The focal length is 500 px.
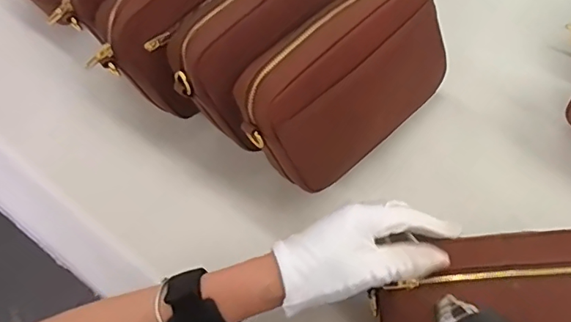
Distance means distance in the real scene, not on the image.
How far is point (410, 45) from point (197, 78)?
183 millimetres

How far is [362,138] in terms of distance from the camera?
44.7cm

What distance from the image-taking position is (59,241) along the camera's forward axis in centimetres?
50.9

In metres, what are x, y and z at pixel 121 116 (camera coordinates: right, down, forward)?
(-0.165, -0.046, 0.537)

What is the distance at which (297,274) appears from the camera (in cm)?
36.2

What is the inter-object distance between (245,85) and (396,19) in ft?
0.445

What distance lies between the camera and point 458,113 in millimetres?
509

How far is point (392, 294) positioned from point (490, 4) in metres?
0.522

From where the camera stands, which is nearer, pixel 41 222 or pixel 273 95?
pixel 273 95

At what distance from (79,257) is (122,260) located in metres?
0.041

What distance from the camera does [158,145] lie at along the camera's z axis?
0.523 meters

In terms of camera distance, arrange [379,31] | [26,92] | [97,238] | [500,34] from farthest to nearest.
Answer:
[500,34] > [26,92] > [97,238] > [379,31]

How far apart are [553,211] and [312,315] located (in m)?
0.252

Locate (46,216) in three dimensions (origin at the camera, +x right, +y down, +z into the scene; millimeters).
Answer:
(-225, 52, 517)

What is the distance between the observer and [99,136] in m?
0.538

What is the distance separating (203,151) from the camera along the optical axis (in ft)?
1.669

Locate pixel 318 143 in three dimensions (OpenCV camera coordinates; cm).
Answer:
(2.9, -1.5, 42.3)

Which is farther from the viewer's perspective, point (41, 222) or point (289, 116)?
point (41, 222)

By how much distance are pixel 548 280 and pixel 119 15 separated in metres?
0.400

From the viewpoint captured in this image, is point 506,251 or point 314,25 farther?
point 314,25

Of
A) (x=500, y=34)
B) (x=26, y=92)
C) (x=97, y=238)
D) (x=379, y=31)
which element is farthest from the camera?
(x=500, y=34)

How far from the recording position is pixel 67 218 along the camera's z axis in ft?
1.688

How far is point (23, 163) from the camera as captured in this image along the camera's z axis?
54.1 centimetres
